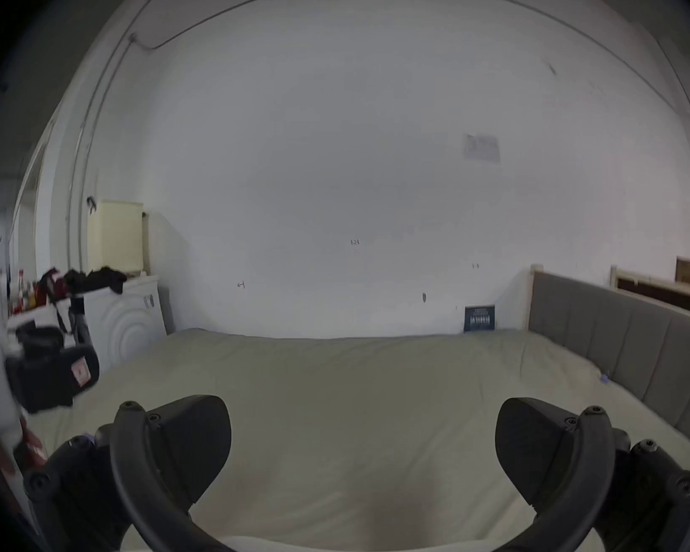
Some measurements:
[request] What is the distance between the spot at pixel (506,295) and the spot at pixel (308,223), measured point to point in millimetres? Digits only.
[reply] 1087
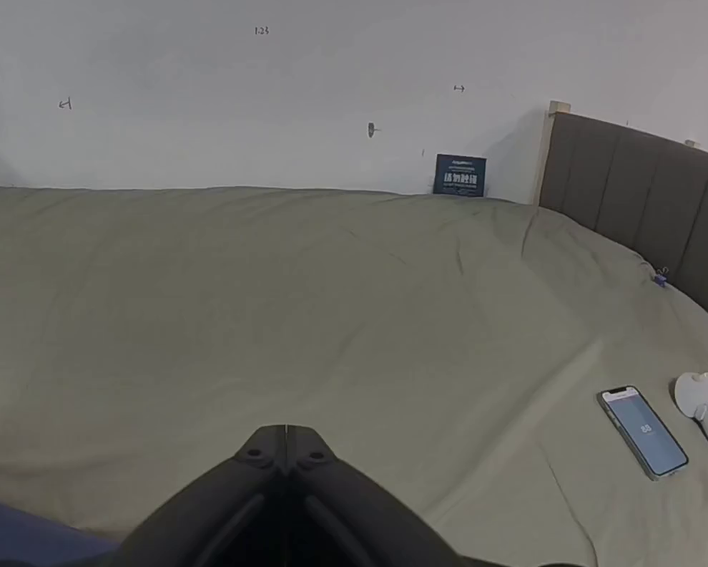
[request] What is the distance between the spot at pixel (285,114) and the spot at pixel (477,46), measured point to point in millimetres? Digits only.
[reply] 633
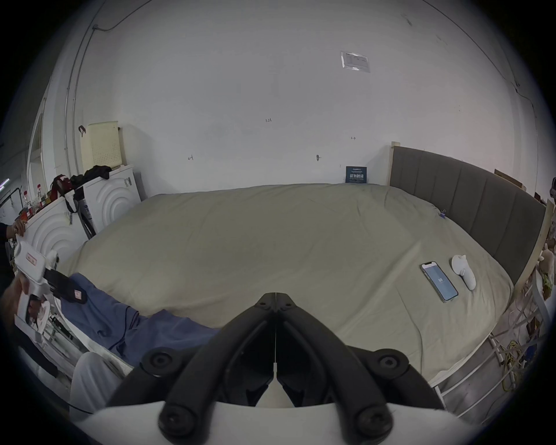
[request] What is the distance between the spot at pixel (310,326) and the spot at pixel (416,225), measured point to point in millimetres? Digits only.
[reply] 693
